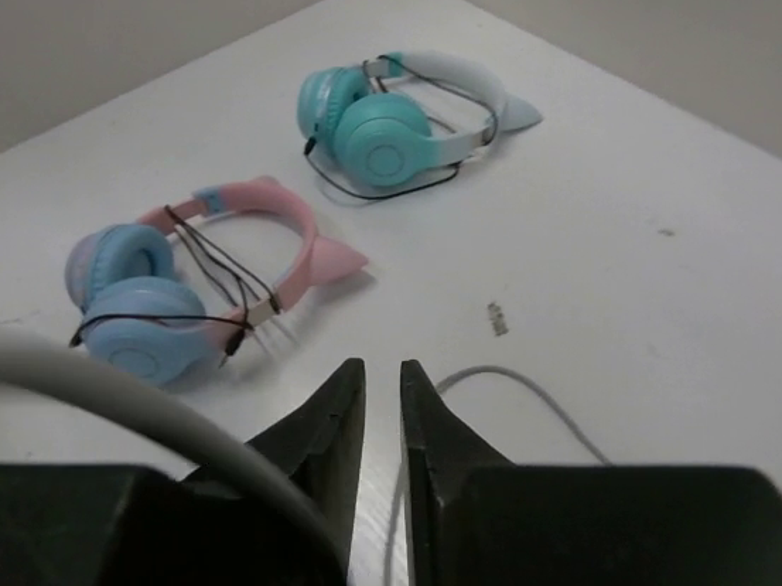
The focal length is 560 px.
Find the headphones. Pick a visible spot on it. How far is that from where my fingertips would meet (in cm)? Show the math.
Where the fingertips would meet: at (380, 371), depth: about 14.9 cm
Headphones: at (146, 324), depth: about 37.9 cm
Ahead = object depth - fingertip depth = 37.9 - 14.9 = 23.0 cm
Right of the fingertips: about -17.0 cm
Down from the fingertips: about -0.2 cm
Distance = sqrt(ahead^2 + right^2 + down^2) = sqrt(23.0^2 + (-17.0)^2 + (-0.2)^2) = 28.6 cm
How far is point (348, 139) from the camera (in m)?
0.49
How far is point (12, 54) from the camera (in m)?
0.59
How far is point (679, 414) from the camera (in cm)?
37.2
